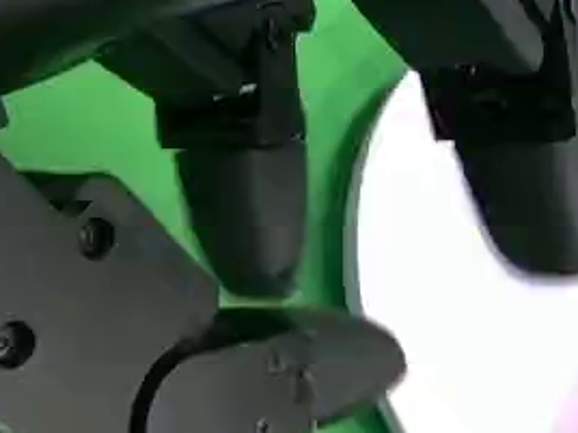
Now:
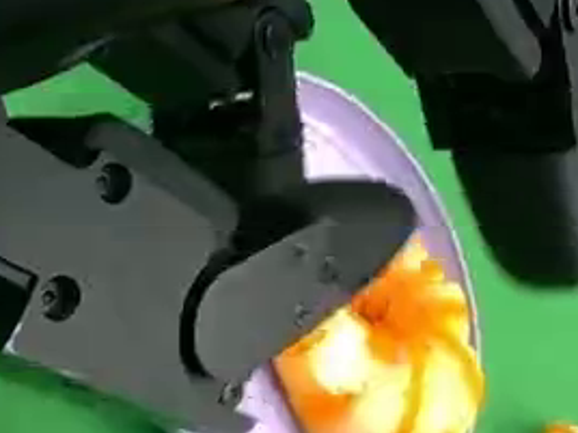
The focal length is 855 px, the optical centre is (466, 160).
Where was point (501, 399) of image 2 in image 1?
out of view
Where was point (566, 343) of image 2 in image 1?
out of view
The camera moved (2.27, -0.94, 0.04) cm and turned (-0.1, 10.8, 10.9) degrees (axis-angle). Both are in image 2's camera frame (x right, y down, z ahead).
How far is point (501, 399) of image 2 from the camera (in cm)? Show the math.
Same point in image 1: out of view, so can't triangulate
Estimated depth ~ 46.9 cm
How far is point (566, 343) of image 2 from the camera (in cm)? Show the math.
Same point in image 1: out of view, so can't triangulate
Estimated depth ~ 56.2 cm
